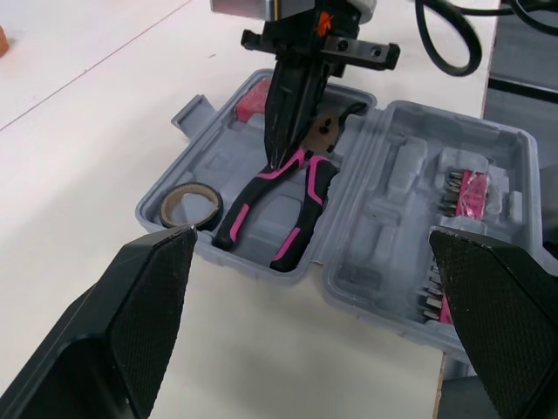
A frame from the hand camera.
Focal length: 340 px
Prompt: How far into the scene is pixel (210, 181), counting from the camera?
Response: 0.253 m

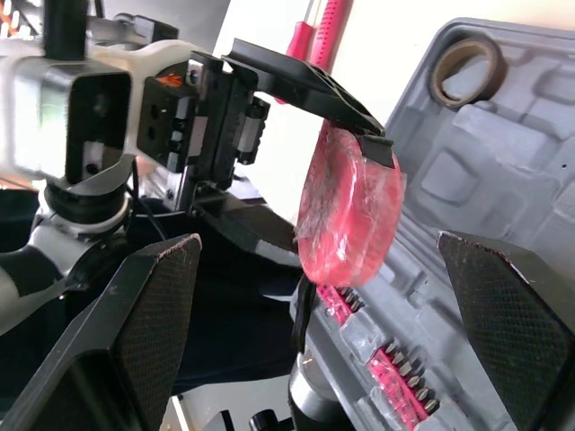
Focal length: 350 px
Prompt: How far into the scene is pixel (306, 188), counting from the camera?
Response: 0.148 m

